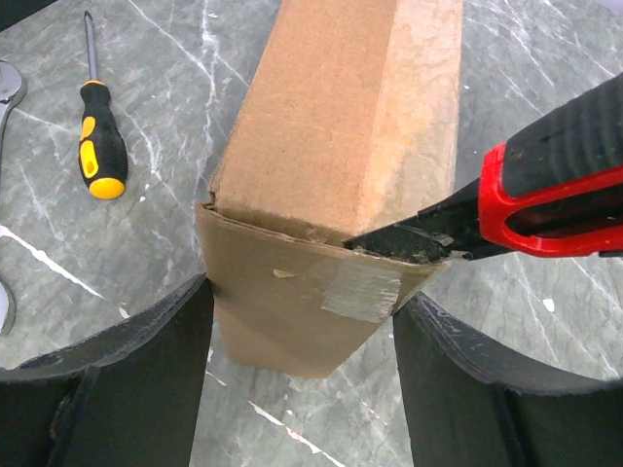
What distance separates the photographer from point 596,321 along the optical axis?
30.1 centimetres

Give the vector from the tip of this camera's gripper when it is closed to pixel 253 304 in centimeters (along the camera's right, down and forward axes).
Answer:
(-1.9, 0.6, 0.0)

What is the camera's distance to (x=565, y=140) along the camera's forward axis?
0.060 m

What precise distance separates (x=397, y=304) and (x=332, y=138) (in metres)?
0.050

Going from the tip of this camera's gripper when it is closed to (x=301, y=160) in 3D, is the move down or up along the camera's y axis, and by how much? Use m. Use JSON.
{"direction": "up", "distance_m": 0.037}

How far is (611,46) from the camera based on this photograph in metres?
0.464

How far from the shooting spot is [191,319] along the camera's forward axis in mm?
116

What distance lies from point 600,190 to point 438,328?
48mm

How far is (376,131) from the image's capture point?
0.116 meters

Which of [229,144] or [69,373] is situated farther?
[229,144]

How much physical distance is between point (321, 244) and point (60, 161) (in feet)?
0.920

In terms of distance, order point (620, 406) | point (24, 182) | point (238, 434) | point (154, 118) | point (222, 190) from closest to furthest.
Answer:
point (620, 406) < point (222, 190) < point (238, 434) < point (24, 182) < point (154, 118)

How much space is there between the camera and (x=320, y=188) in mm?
105

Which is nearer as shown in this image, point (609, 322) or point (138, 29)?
point (609, 322)

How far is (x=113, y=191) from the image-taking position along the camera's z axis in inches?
11.14

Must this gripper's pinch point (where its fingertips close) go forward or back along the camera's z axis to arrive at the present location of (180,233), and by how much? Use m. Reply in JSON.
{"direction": "forward", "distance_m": 0.144}

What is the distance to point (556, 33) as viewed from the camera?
461 millimetres

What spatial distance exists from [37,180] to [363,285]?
0.281 m

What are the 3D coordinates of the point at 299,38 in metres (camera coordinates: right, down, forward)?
(-0.004, -0.060, 0.130)

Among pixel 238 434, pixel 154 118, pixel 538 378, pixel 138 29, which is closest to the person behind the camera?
pixel 538 378

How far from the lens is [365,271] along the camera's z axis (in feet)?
0.348

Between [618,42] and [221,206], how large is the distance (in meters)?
0.567

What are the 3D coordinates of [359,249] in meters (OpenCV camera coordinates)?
(0.012, 0.004, 0.101)

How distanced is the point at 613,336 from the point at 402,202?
11.34 inches

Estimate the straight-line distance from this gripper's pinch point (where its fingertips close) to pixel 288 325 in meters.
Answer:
0.022

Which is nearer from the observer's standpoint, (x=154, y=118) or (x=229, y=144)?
(x=229, y=144)

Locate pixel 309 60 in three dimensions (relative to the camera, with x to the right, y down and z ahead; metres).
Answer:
(-0.001, -0.052, 0.126)
